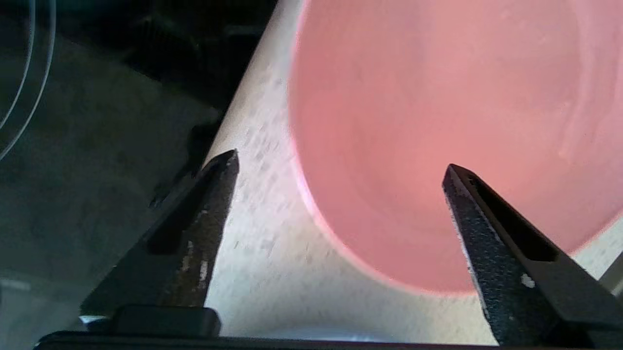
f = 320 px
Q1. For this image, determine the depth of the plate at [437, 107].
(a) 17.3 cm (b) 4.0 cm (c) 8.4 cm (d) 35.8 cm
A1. a

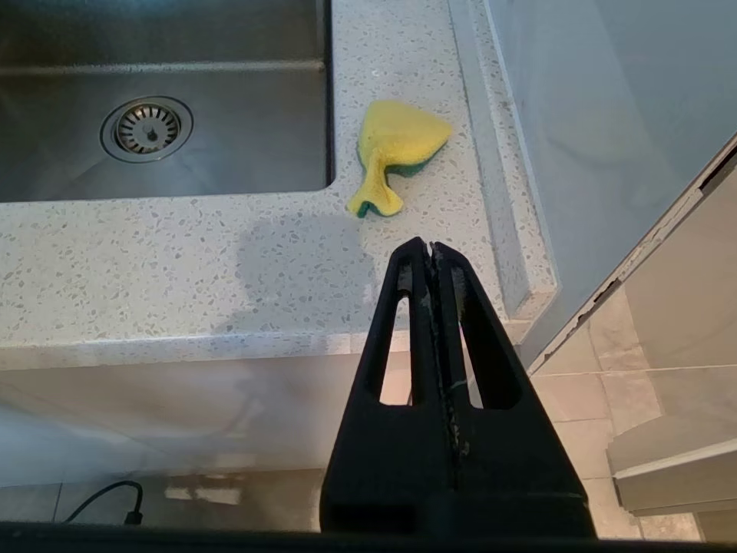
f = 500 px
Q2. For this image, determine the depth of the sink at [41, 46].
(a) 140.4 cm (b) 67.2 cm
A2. b

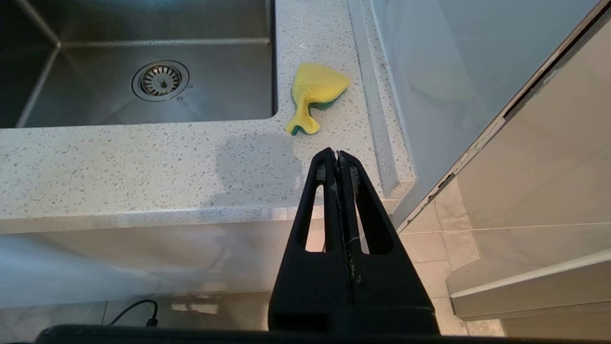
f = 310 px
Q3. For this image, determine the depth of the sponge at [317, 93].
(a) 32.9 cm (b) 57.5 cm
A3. a

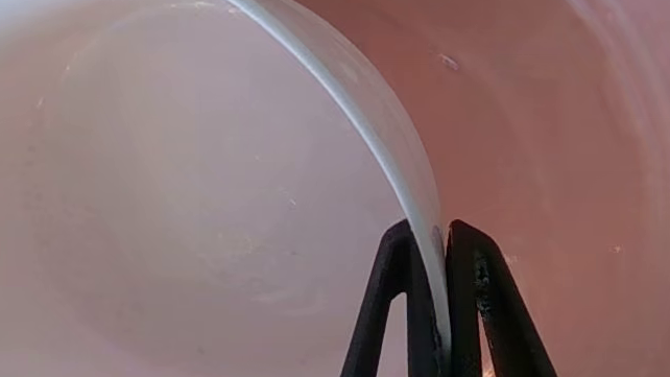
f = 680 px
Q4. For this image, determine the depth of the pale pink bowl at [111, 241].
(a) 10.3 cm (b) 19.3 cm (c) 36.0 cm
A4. b

